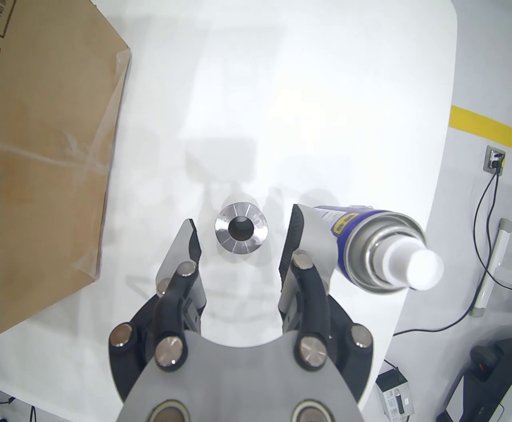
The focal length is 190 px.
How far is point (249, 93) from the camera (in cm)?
17.5
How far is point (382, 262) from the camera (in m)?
0.084
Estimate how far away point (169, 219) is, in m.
0.195
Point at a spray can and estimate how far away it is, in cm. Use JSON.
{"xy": [383, 252], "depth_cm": 8.5}
